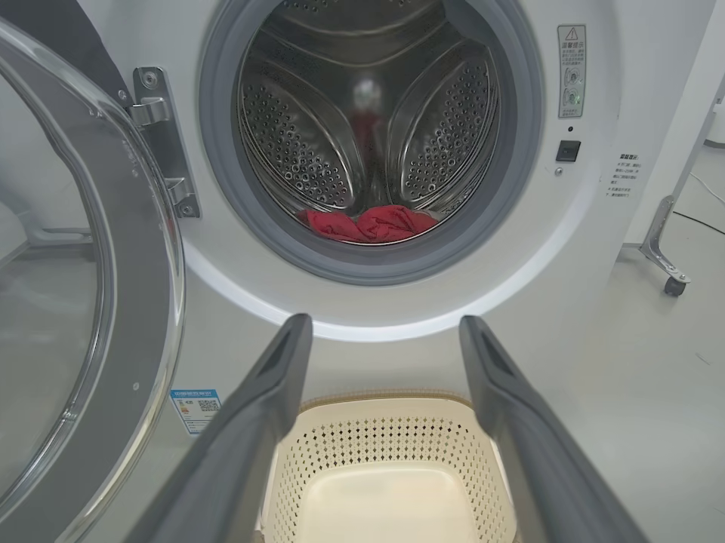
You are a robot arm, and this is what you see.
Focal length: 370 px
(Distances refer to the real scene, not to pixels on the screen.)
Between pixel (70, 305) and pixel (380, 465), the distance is 42 centimeters.
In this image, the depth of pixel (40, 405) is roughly 23 centimeters.
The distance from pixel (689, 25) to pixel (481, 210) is 23 centimeters.
